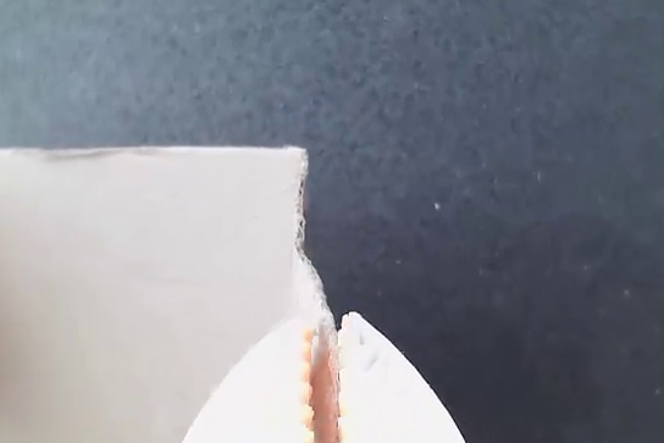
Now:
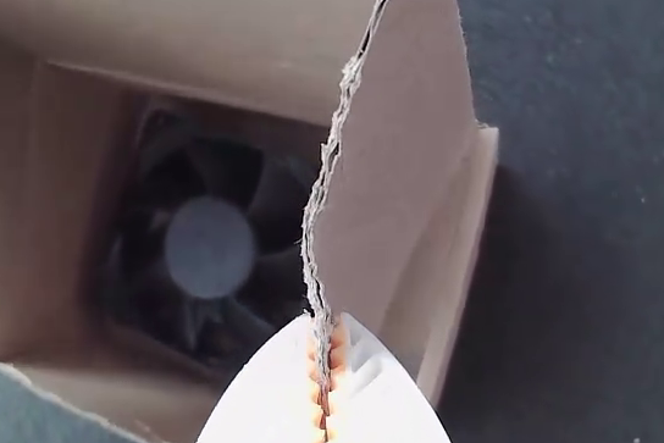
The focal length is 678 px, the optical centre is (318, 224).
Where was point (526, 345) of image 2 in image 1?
out of view
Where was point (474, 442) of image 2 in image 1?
out of view
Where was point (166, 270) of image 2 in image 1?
out of view
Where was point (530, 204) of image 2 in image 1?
out of view
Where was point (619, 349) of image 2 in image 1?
out of view
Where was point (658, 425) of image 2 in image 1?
out of view
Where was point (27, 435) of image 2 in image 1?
out of view
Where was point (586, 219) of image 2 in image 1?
out of view
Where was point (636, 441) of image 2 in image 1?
out of view
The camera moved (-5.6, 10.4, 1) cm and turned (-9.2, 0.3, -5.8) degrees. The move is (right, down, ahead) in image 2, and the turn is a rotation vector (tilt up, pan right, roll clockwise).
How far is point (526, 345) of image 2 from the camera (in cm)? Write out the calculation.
In image 1: out of view, so can't triangulate
Depth by eye ~ 26.4 cm
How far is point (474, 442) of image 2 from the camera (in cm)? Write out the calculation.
In image 1: out of view, so can't triangulate
Depth by eye ~ 26.8 cm
